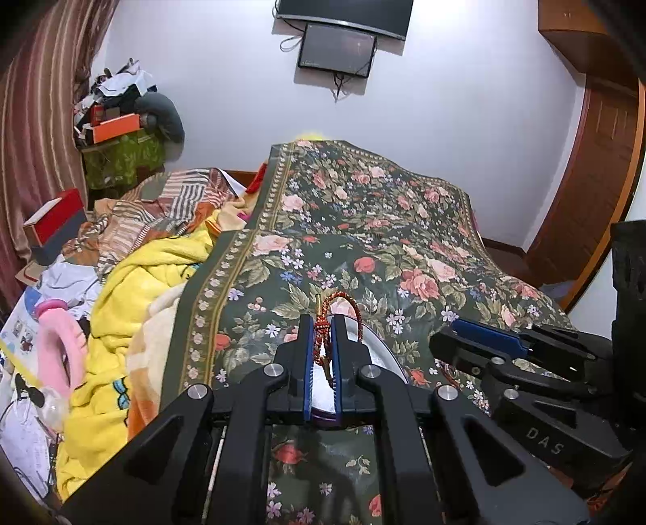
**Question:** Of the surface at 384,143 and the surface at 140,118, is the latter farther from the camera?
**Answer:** no

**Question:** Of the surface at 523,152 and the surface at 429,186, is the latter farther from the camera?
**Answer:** no

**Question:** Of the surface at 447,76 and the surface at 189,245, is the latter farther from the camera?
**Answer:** no

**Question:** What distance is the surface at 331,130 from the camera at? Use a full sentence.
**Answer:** From the viewpoint of this photo, the surface at 331,130 is 135.1 cm away.

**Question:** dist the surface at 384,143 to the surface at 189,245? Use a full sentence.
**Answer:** The distance from the surface at 384,143 to the surface at 189,245 is 137.6 cm.

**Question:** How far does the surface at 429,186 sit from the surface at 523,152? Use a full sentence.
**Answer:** The real-world distance between the surface at 523,152 and the surface at 429,186 is approximately 145.1 cm.

